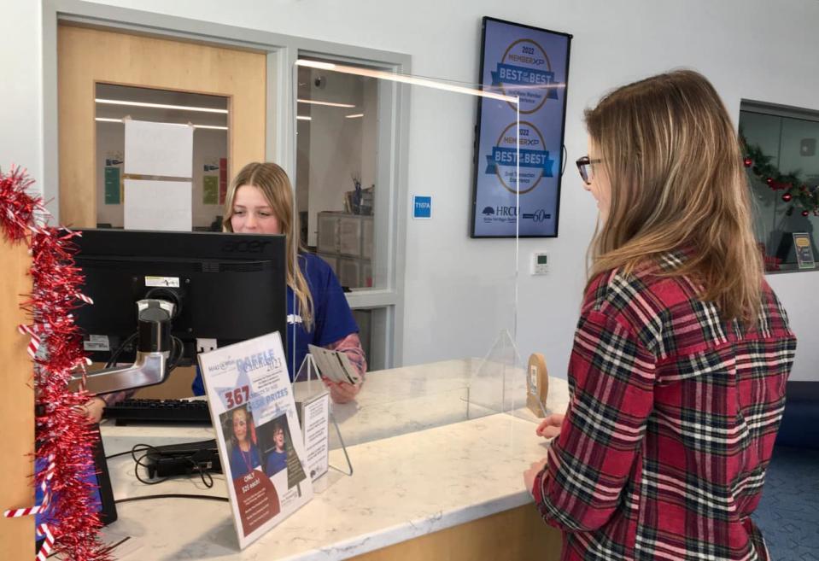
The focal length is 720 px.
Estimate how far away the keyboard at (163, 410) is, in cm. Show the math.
Endpoints: (104, 412), (209, 411)
True span ≈ 24.7 cm
Span in pixels = √((209 − 104)² + (412 − 411)²) = 105 px
Depth = focal length × true span / span in pixels = 720 × 24.7 / 105 = 169.4 cm
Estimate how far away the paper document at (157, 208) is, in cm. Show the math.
Endpoints: (123, 205), (192, 205)
True span ≈ 28.5 cm
Span in pixels = 192 − 123 = 69 px
Depth = focal length × true span / span in pixels = 720 × 28.5 / 69 = 297.4 cm
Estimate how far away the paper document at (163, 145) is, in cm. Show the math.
Endpoints: (124, 149), (193, 149)
True span ≈ 28.4 cm
Span in pixels = 193 − 124 = 69 px
Depth = focal length × true span / span in pixels = 720 × 28.4 / 69 = 296.3 cm
